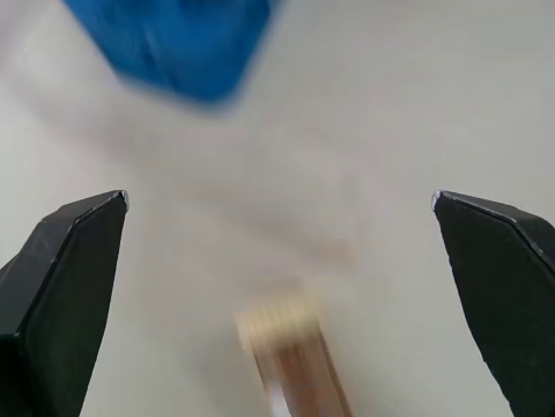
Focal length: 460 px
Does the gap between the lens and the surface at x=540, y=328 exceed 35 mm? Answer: Yep
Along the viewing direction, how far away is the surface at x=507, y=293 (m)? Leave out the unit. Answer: 0.082
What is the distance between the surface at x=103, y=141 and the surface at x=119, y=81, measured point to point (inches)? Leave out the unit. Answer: 1.4
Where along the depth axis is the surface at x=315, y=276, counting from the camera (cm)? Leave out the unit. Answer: 20.4
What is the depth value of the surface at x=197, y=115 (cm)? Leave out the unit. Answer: 23.7
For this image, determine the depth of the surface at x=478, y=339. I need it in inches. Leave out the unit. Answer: 3.6
